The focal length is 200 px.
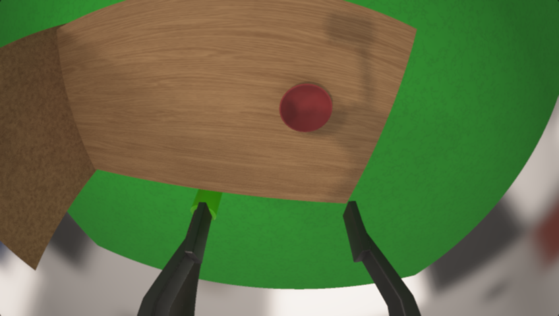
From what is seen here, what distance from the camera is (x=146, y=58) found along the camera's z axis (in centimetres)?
32.3

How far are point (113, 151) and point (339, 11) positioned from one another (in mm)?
707

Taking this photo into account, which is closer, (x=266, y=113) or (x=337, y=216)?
(x=266, y=113)

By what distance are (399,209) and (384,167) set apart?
0.810 m

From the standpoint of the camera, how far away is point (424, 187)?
1.751 metres

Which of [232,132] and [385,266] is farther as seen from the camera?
[232,132]

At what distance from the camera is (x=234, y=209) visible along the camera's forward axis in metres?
1.937

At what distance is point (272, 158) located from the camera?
488mm

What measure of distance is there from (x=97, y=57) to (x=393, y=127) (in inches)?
65.73

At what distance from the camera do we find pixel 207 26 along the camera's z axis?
298mm

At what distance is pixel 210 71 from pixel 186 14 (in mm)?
130

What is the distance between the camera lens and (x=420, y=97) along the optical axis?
3.825 ft

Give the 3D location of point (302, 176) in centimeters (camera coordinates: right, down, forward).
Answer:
(6.2, 4.8, 52.2)

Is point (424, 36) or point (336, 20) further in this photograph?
point (424, 36)

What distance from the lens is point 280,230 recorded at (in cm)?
216.9

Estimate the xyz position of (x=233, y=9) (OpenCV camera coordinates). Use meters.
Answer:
(-0.082, -0.266, 0.281)

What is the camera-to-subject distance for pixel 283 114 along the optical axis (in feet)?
1.280

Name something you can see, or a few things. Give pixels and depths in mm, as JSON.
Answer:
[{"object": "bowl", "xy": [305, 107], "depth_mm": 399}]
